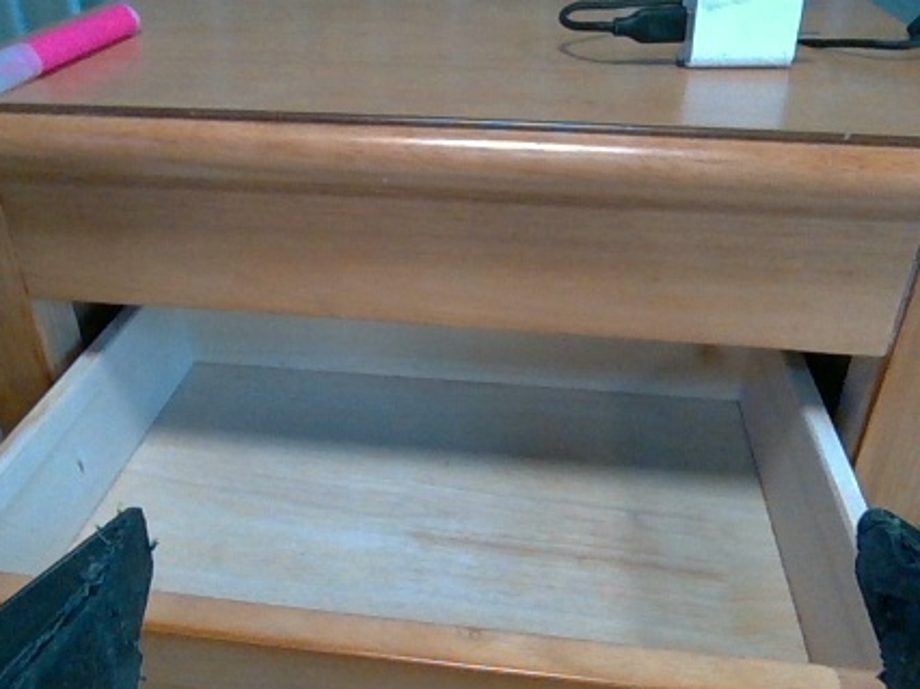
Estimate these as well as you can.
The approach-axis offset between the TCP and the white charger block near (741, 20) is 30 cm.
The end effector points straight at the white charger block near (741, 20) after shifting 13 cm to the right and 1 cm up.
The approach depth from the fingertips to the drawer near (439, 525) is about 24 cm.
